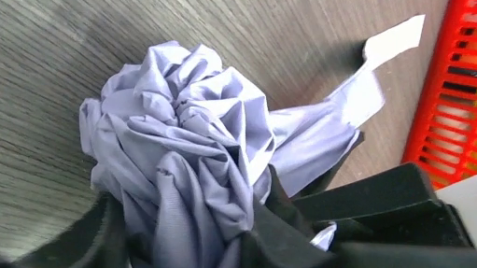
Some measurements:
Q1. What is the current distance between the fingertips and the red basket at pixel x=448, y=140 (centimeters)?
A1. The red basket at pixel x=448, y=140 is 42.1 centimeters away.

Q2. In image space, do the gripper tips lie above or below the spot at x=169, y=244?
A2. The gripper tips appear above the spot at x=169, y=244 in the shot.

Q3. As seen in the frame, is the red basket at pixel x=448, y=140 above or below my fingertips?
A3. In the frame, the red basket at pixel x=448, y=140 is above the fingertips.

